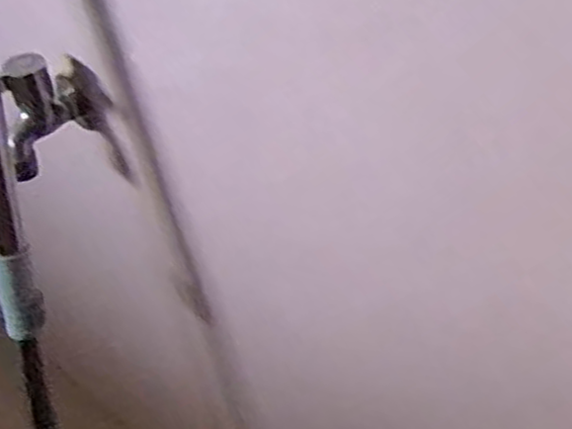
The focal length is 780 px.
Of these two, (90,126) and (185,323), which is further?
(185,323)

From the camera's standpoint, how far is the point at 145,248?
63.6 cm

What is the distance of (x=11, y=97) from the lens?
53.0 centimetres

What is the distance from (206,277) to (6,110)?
185mm

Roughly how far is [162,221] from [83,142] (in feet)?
0.288

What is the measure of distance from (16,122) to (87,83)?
0.187 ft

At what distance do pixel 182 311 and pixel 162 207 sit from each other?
0.109 metres

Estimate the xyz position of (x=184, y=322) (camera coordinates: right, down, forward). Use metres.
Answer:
(-0.089, 0.094, 0.678)

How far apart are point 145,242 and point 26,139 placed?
5.14 inches

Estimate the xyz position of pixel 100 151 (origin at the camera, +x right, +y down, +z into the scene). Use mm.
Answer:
(-140, -47, 587)

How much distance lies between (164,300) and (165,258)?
0.046m

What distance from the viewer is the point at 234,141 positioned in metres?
0.508

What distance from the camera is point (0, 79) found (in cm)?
52.1

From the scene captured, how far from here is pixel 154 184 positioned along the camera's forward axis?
59.3 cm

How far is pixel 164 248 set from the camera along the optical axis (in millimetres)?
634

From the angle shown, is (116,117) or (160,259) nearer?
(116,117)

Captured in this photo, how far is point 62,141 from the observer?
0.573m

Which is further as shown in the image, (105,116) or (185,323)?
(185,323)

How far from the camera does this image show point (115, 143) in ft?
1.861

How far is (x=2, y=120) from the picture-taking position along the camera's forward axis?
545mm

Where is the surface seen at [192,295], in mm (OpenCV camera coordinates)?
(-78, 67, 647)
